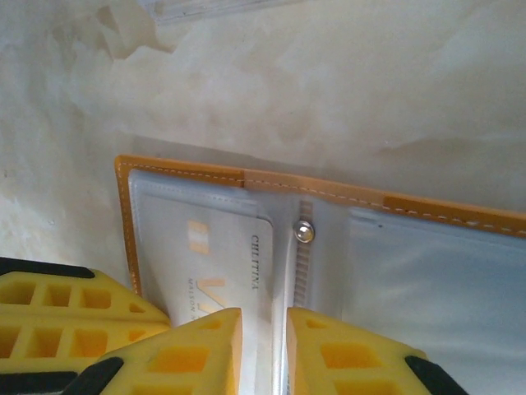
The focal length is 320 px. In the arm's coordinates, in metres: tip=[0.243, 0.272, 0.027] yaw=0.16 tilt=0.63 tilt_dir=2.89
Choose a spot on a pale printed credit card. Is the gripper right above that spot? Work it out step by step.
Pale printed credit card: pixel (207, 255)
Where the gripper would land: (289, 302)
Offset right in the picture: about -0.031 m
Offset up in the picture: about 0.010 m
Picture right, in the arm's axes = (cos(yaw), sin(yaw)) = (cos(0.16), sin(0.16)) = (0.987, 0.159)
Picture up, in the arm's axes = (-sin(yaw), cos(yaw)) = (-0.159, 0.987)
Move = offset right * picture right + offset up * picture up = -0.031 * (0.987, 0.159) + 0.010 * (-0.159, 0.987) = (-0.032, 0.005) m
New position = tip + move = (0.243, 0.272) + (-0.032, 0.005) = (0.211, 0.277) m
Length of the move = sqrt((-0.032)^2 + 0.005^2) = 0.032 m
Lined up (within 0.02 m)? 0.032 >= 0.02, so no
